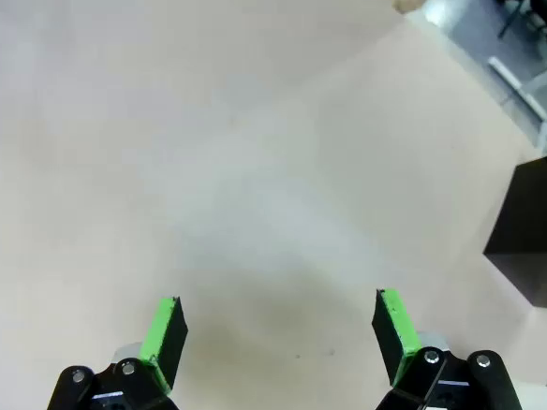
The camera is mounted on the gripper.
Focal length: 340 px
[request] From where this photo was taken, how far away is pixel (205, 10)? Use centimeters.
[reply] 26.1
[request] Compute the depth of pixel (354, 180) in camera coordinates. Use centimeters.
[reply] 26.2
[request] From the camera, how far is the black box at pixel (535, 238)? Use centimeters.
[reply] 21.8
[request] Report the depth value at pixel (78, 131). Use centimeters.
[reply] 23.6
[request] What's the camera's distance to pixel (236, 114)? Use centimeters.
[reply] 25.5
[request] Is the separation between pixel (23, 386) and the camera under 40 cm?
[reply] yes
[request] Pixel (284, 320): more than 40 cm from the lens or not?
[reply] no
